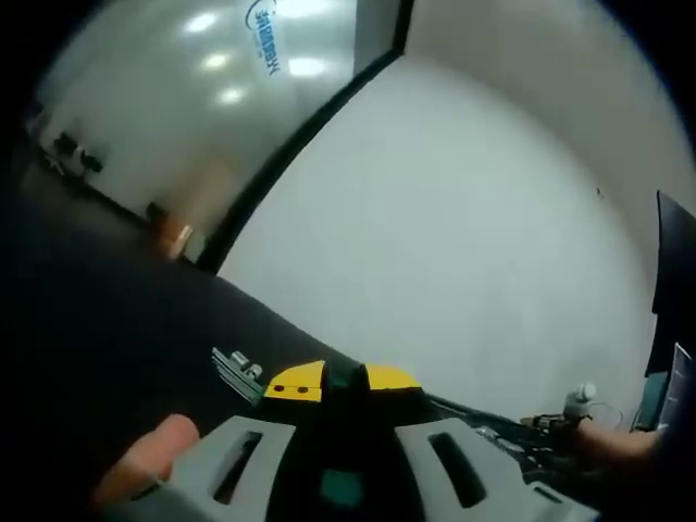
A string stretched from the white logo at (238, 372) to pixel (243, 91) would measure 59 centimeters.
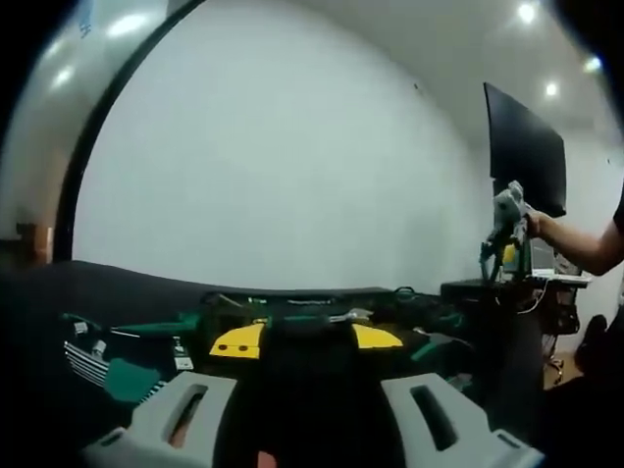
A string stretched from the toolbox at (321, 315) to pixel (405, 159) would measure 102 centimeters.
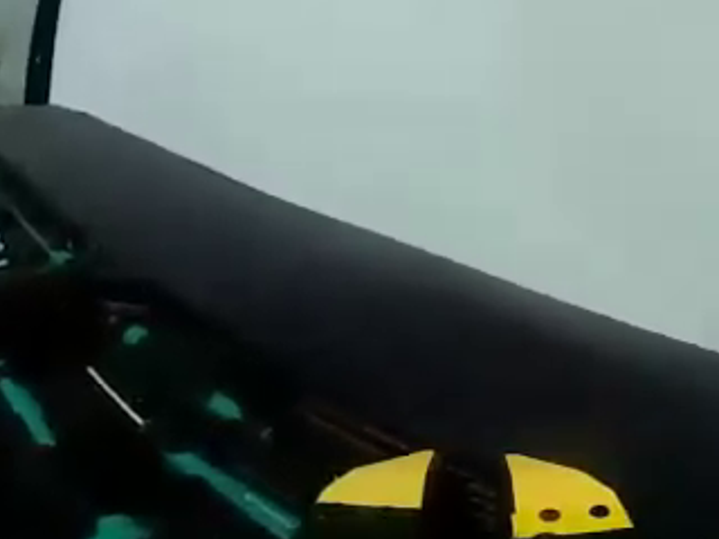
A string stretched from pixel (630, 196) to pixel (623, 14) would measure 13 centimeters.
